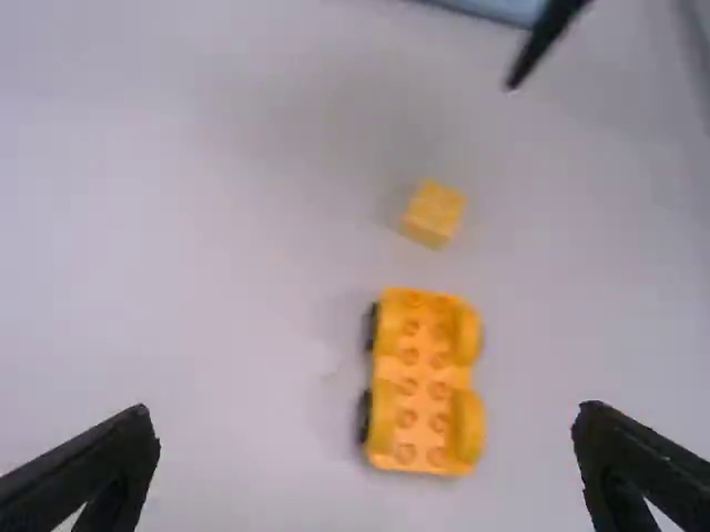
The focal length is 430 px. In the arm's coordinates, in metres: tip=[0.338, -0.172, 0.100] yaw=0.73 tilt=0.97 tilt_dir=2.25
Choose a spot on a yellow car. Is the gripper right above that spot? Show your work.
Yellow car: at (423, 416)
Where the gripper would land: (345, 475)
Gap right in the picture ≈ 0.037 m
Gap up in the picture ≈ 0.027 m
Picture right, in the arm's axes = (cos(yaw), sin(yaw)) = (cos(0.73), sin(0.73)) = (0.745, 0.667)
Picture up, in the arm's axes = (-sin(yaw), cos(yaw)) = (-0.667, 0.745)
Move = gap right × picture right + gap up × picture up = 0.037 × (0.745, 0.667) + 0.027 × (-0.667, 0.745) = (0.010, 0.045) m
Goal = tip + move = (0.338, -0.172) + (0.010, 0.045) = (0.348, -0.127) m
Length of the move = √(0.010² + 0.045²) = 0.046 m
Lined up (within 0.02 m)? 0.046 ≥ 0.02, so no
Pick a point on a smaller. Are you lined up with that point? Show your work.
Smaller: at (433, 216)
Where the gripper would land: (345, 475)
Gap right in the picture ≈ 0.053 m
Gap up in the picture ≈ 0.150 m
Picture right, in the arm's axes = (cos(yaw), sin(yaw)) = (cos(0.73), sin(0.73)) = (0.745, 0.667)
Picture up, in the arm's axes = (-sin(yaw), cos(yaw)) = (-0.667, 0.745)
Move = gap right × picture right + gap up × picture up = 0.053 × (0.745, 0.667) + 0.150 × (-0.667, 0.745) = (-0.061, 0.147) m
Goal = tip + move = (0.338, -0.172) + (-0.061, 0.147) = (0.277, -0.025) m
Length of the move = √((-0.061)² + 0.147²) = 0.159 m
Lined up (within 0.02 m)? 0.159 ≥ 0.02, so no
